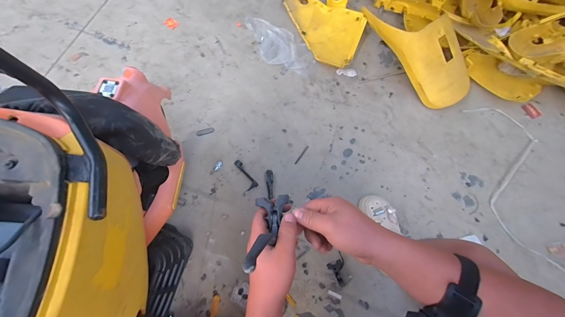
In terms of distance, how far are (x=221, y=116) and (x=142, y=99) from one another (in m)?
0.434

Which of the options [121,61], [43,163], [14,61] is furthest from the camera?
[121,61]

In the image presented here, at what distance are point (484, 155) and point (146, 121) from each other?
1.227m

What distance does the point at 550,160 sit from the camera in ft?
3.431

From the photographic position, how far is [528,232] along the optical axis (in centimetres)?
93.2

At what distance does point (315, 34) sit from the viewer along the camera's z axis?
3.987 ft

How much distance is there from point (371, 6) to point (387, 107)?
580 millimetres

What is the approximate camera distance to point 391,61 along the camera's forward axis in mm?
1167

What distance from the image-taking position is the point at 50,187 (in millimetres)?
305

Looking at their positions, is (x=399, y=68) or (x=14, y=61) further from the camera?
(x=399, y=68)

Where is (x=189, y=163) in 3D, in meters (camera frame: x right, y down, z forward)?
(-0.361, 0.021, 0.985)

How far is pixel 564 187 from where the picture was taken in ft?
3.293

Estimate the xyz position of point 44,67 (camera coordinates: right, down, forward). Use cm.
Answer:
(-101.2, -38.7, 107.5)

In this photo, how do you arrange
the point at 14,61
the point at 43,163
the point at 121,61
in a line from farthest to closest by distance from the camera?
the point at 121,61 → the point at 43,163 → the point at 14,61

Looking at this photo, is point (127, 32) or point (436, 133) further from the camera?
point (127, 32)

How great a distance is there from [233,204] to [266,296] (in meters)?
0.624

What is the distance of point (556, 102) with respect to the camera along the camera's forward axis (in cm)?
113.9

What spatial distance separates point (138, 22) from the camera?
1.226 m

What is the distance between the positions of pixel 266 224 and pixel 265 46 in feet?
3.381

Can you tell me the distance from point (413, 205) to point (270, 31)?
100.0cm

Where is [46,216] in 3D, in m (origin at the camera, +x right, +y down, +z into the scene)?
(-0.280, 0.069, 0.301)

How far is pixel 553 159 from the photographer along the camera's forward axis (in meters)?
1.048
